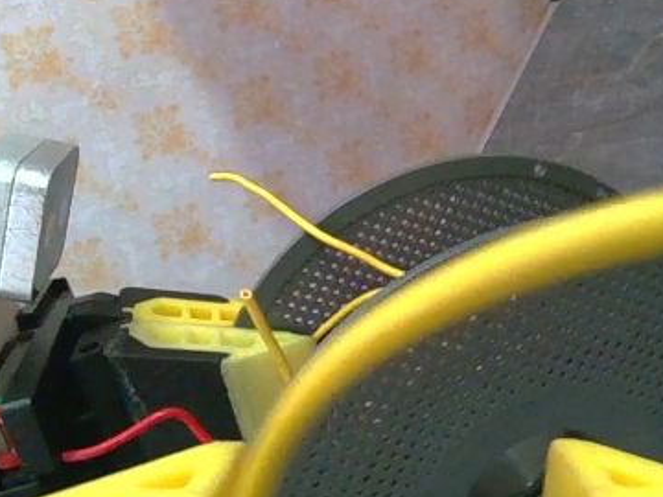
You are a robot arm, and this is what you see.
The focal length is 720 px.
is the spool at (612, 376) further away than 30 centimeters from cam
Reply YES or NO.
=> NO
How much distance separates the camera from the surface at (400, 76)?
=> 77.8 centimeters
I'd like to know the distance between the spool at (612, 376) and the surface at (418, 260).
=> 7.8 centimeters
